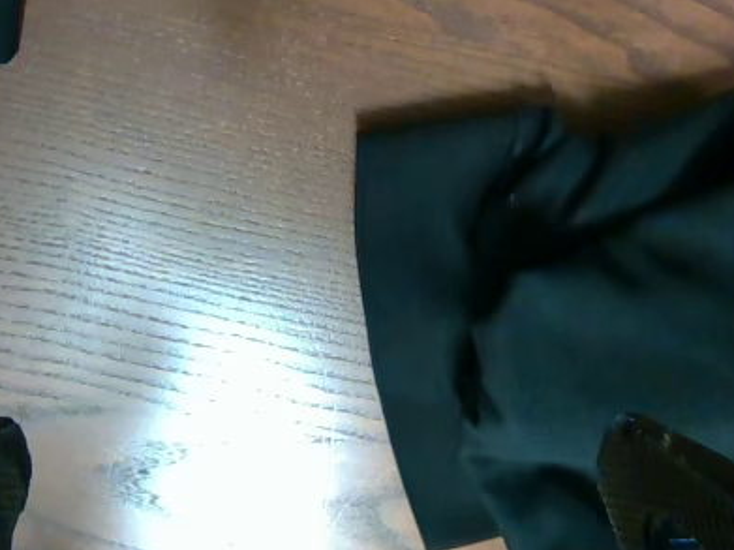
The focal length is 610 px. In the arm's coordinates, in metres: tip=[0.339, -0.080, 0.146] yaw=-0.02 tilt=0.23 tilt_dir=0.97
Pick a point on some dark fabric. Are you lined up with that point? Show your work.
Dark fabric: at (656, 271)
Where the gripper would land: (263, 213)
Gap right in the picture ≈ 0.140 m
Gap up in the picture ≈ -0.013 m
Picture right, in the arm's axes = (cos(yaw), sin(yaw)) = (cos(-0.02), sin(-0.02)) = (1.000, -0.020)
Picture up, in the arm's axes = (-sin(yaw), cos(yaw)) = (0.020, 1.000)
Move = gap right * picture right + gap up * picture up = 0.140 * (1.000, -0.020) + (-0.013) * (0.020, 1.000) = (0.140, -0.016) m
Target = tip + move = (0.339, -0.080) + (0.140, -0.016) = (0.479, -0.096) m
Length of the move = sqrt(0.140^2 + (-0.016)^2) = 0.141 m
Lined up (within 0.02 m)? 0.141 >= 0.02, so no
